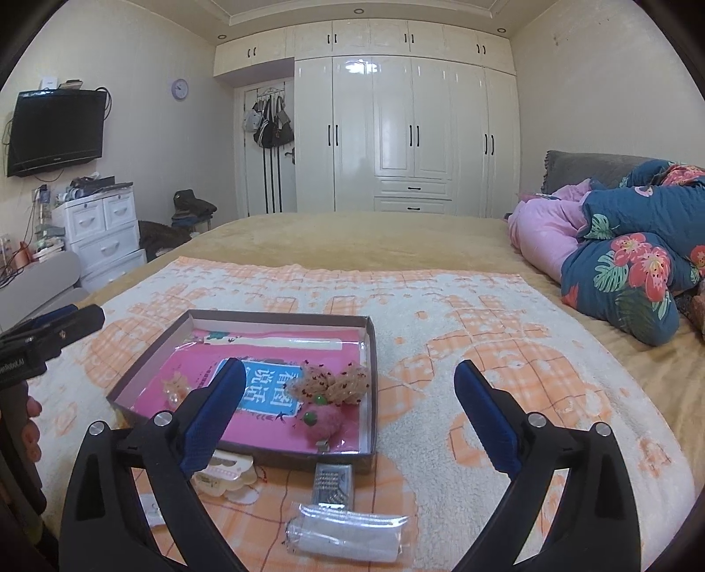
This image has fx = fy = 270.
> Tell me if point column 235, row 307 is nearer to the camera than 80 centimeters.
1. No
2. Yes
2. Yes
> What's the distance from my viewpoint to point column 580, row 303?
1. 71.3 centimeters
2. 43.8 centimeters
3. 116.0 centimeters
2. 43.8 centimeters
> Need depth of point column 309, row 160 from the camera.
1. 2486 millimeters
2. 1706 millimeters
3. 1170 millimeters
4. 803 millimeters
1. 2486 millimeters
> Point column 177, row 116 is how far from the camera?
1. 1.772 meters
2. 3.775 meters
1. 1.772 meters
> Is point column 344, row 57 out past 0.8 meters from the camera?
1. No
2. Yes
2. Yes
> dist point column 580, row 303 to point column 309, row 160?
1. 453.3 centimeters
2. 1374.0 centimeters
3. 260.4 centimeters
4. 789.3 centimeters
3. 260.4 centimeters
